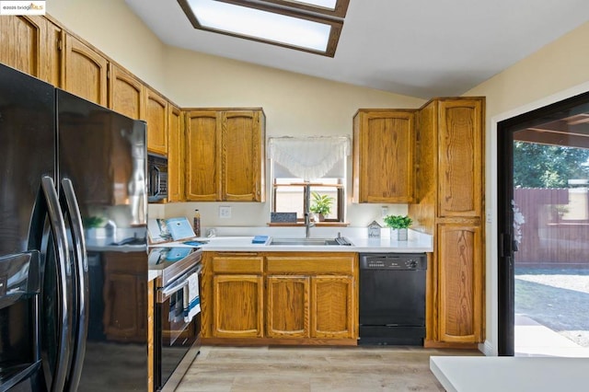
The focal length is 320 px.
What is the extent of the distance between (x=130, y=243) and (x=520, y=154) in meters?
2.68

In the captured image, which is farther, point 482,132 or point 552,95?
point 482,132

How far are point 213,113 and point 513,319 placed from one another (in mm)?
3135

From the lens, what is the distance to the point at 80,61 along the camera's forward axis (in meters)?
1.70

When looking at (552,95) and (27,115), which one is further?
(552,95)

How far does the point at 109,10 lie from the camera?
94.5 inches

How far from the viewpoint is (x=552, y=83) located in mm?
2016

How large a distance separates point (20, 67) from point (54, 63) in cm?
21

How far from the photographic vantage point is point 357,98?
3428mm

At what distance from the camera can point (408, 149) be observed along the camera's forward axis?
10.0 feet

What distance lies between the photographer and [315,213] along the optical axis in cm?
349

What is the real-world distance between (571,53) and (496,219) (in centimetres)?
124

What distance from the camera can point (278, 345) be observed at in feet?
9.30

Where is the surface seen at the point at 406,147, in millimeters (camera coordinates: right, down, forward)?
(1079, -466, 3061)

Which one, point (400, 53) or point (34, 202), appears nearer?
point (34, 202)

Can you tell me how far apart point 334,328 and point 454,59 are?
2400mm

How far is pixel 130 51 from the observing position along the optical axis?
270 cm

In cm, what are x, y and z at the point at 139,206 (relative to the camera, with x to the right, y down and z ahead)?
(-67, 5, 137)

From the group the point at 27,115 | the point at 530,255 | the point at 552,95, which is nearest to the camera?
the point at 27,115

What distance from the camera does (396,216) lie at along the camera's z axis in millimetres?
3225

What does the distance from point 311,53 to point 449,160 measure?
1524 mm

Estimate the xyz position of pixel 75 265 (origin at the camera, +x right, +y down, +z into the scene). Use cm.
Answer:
(-62, 19, 89)

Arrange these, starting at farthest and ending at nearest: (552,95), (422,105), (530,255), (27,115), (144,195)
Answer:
(422,105)
(530,255)
(552,95)
(144,195)
(27,115)
